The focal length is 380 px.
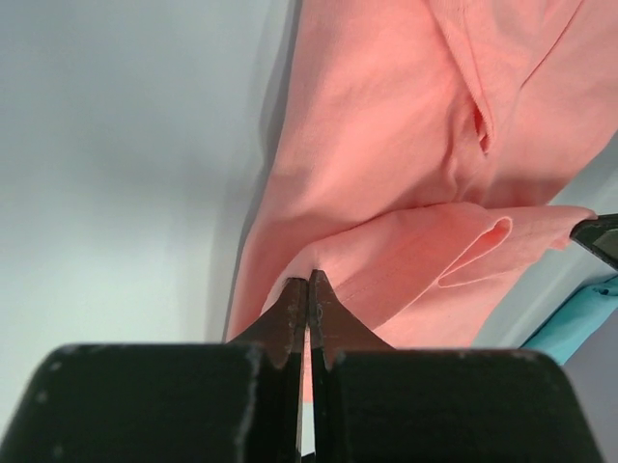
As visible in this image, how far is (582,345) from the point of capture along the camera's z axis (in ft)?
2.37

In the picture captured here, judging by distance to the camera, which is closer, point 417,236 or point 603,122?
point 417,236

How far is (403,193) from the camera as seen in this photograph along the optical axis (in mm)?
180

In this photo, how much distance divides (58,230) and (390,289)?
135mm

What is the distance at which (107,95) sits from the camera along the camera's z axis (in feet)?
0.34

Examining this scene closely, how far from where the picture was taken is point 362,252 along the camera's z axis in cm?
17.2

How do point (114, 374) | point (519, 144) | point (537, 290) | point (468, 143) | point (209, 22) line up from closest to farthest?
point (114, 374), point (209, 22), point (468, 143), point (519, 144), point (537, 290)

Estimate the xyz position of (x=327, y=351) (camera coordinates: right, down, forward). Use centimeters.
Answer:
(0.3, 2.3, 7.1)

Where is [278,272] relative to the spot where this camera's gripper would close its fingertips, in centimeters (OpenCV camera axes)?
(-1.2, 0.1, 1.7)

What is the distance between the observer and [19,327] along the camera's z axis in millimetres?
136

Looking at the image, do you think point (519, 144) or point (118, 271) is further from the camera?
point (519, 144)

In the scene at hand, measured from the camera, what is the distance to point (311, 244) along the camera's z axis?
15.8cm

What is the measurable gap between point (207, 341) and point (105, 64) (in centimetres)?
14.3

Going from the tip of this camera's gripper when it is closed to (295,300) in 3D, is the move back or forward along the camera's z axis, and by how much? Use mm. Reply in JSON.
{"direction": "back", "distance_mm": 41}

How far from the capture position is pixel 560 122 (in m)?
0.21

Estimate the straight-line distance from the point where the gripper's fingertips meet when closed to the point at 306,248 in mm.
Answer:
12

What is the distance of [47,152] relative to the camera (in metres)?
0.10

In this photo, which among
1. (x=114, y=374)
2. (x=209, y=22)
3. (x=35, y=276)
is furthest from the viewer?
(x=35, y=276)

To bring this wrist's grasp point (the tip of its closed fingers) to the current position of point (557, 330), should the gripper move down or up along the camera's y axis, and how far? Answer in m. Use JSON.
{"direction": "down", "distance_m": 0.121}

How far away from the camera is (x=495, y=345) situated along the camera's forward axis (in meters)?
0.47

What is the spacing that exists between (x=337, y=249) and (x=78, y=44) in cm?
11.1

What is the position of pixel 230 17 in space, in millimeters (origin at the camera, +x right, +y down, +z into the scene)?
(-23, -60, 105)

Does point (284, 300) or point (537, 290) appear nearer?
point (284, 300)

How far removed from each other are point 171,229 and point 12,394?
10.4 cm

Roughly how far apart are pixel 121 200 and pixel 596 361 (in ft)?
2.90

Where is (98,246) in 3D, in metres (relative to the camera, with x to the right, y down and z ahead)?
(-0.075, 0.006, 0.132)

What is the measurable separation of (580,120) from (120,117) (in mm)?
239
